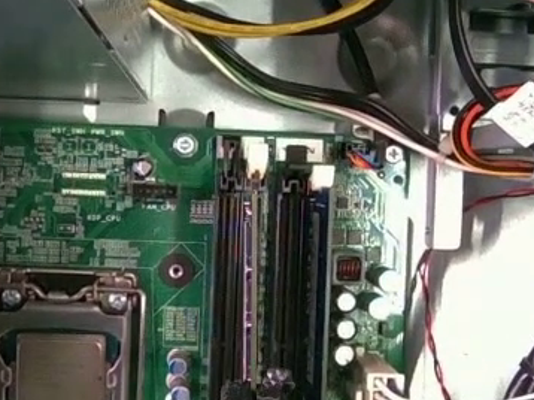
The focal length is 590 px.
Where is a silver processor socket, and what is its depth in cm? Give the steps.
Position in the image: (63, 382)
Endpoints: (14, 383), (106, 383)
Size in pixels = 106 - 14 = 92 px
Physical size ≈ 3.1 cm
Distance = focal length × physical size / size in pixels = 590 × 3.1 / 92 = 19.9 cm
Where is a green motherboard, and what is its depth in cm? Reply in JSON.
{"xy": [87, 197], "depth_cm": 20.4}
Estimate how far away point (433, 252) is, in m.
0.22
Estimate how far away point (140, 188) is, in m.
0.20
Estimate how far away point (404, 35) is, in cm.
21.7
